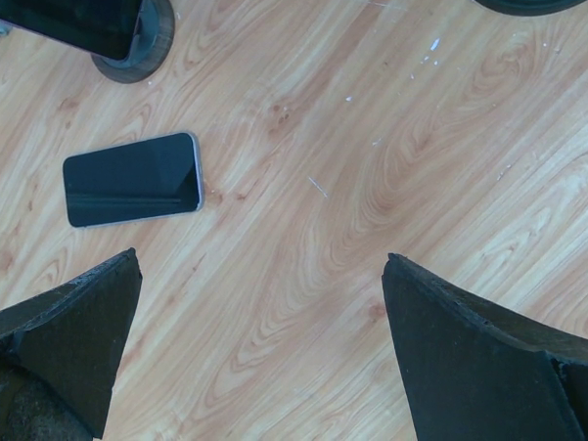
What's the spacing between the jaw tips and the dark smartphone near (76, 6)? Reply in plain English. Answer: About 10.4 inches straight-line.
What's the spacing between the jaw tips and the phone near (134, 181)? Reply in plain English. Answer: About 10.5 inches straight-line.
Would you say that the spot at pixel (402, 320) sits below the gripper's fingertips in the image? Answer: Yes.
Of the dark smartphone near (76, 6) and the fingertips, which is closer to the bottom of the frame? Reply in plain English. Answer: The fingertips are nearer the bottom of the frame than the dark smartphone near (76, 6).
